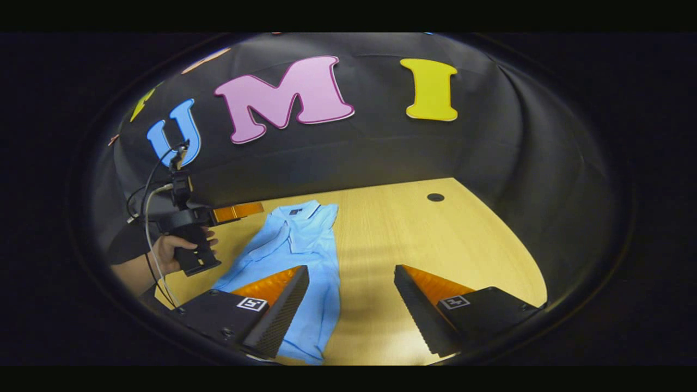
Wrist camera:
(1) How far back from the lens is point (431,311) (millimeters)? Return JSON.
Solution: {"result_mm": 65}
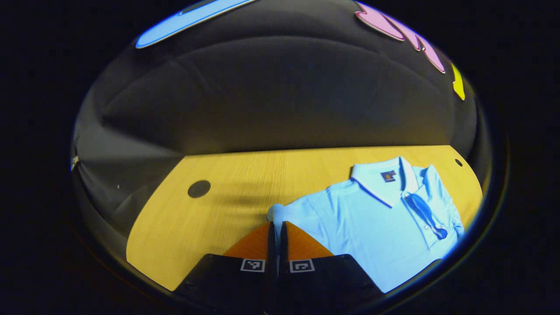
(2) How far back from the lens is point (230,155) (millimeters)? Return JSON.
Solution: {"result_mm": 303}
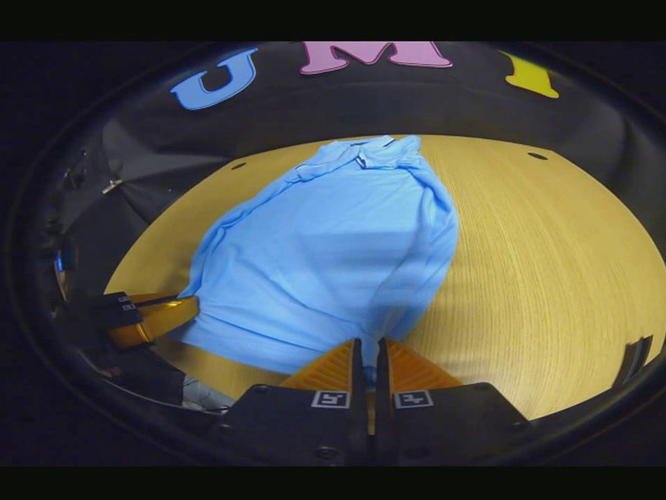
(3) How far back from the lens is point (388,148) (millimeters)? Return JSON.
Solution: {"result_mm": 419}
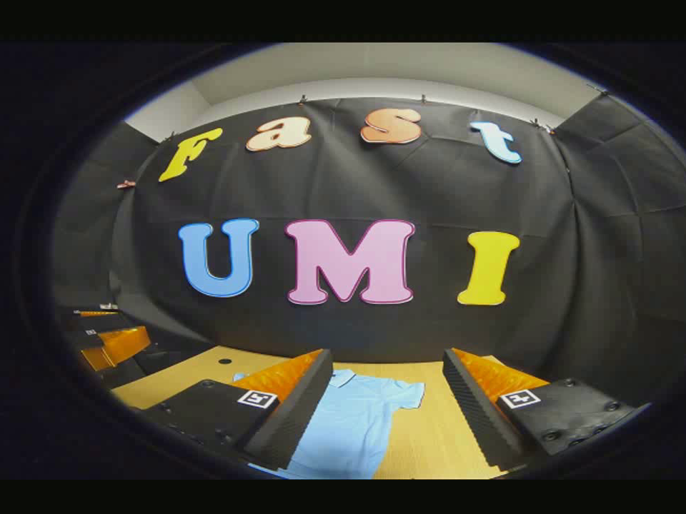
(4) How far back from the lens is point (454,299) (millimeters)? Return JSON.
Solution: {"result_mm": 601}
